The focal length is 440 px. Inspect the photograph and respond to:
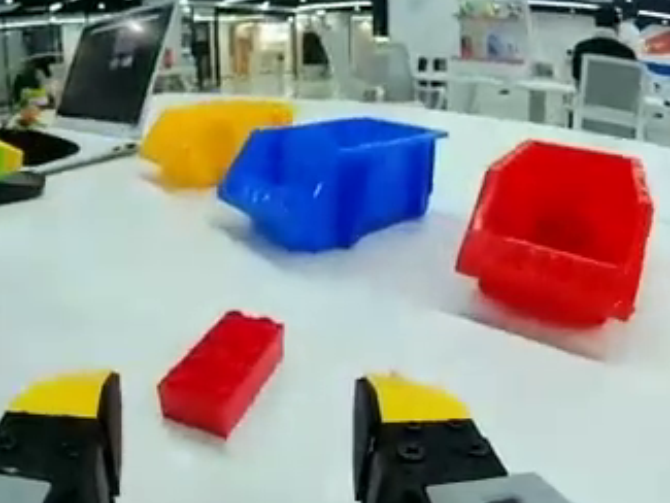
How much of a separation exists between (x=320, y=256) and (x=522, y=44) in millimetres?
3904

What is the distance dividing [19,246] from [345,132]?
0.325 metres

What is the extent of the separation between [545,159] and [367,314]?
212mm

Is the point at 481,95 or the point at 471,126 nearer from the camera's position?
the point at 471,126

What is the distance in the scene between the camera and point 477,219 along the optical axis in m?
0.252

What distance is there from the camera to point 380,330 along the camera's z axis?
0.793ft

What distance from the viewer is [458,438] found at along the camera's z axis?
8.2cm

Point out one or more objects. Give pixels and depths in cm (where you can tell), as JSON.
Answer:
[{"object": "red rectangular studded toy block", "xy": [223, 372], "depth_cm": 17.3}, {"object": "white table", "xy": [598, 442]}]

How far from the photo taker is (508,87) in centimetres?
289.2

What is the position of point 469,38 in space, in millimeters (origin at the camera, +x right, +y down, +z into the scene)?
(1337, -1879, 3574)

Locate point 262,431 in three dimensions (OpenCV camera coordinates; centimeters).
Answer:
(-2.6, 7.7, 17.1)

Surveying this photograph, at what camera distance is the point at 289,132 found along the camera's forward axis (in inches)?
14.99

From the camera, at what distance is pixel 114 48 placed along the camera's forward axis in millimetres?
651

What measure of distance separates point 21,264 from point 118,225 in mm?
100

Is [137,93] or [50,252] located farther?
[137,93]

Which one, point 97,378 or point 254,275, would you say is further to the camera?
point 254,275

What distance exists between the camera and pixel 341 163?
0.293 meters

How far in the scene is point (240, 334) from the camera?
0.643 feet
